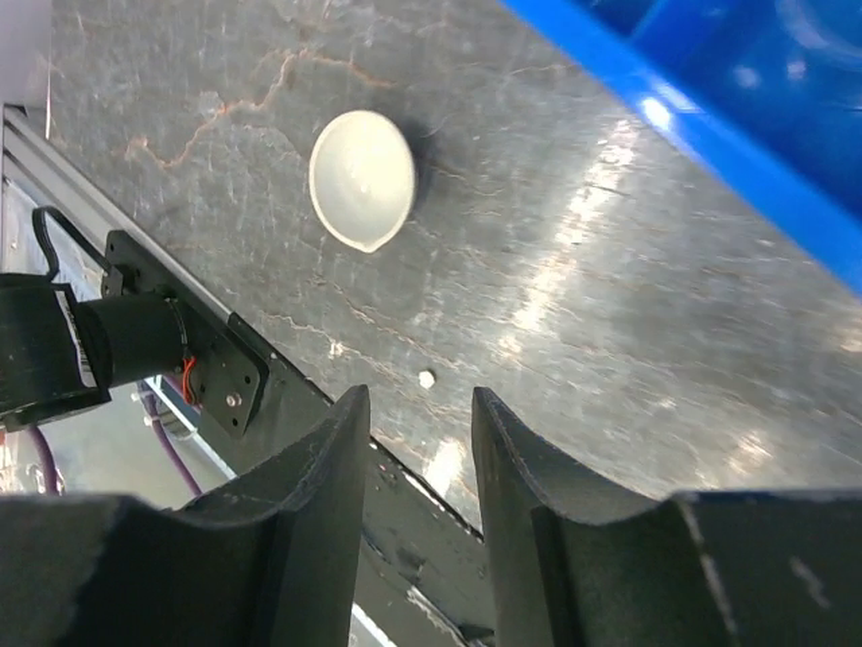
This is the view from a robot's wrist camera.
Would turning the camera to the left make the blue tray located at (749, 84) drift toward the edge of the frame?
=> yes
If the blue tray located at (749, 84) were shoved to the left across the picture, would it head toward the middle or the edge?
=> the middle
